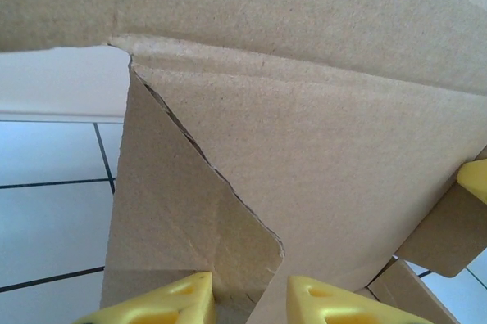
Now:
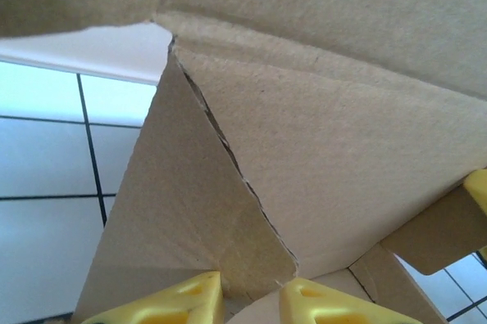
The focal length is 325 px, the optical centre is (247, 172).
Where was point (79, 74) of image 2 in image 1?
[96, 123]
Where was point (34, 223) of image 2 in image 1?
[72, 306]
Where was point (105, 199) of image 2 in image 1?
hidden
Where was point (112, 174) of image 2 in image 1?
hidden
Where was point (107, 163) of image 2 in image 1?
hidden
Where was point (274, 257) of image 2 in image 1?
moved
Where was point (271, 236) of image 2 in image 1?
moved
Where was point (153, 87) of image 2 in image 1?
hidden
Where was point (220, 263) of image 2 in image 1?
moved
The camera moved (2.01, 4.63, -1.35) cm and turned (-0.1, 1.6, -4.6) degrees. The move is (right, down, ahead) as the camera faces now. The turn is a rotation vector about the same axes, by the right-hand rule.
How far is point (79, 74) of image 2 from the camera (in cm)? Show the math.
In image 1: (96, 123)
Lens distortion: small
Corrected for the turn = (96, 123) rotated by (0.1, -1.6, 4.6) degrees = (89, 109)
Disparity in y = 109 - 74 = 35 px
Pixels from centre = 109 - 172 = -63 px
Depth = (focal length · move down - pixels from centre · move ahead) / disparity = (325 · 4.63 - (-63) · (-1.35)) / 35 = (1504.75 - 85.05) / 35 = 1419.7 / 35 = 40.6 cm
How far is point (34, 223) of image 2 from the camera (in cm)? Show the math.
In image 1: (72, 306)
Lens distortion: small
Corrected for the turn = (72, 306) rotated by (0.1, -1.6, 4.6) degrees = (50, 292)
Disparity in y = 292 - 223 = 69 px
Pixels from centre = 292 - 172 = 120 px
Depth = (focal length · move down - pixels from centre · move ahead) / disparity = (325 · 4.63 - 120 · (-1.35)) / 69 = (1504.75 - (-162)) / 69 = 1666.75 / 69 = 24.2 cm
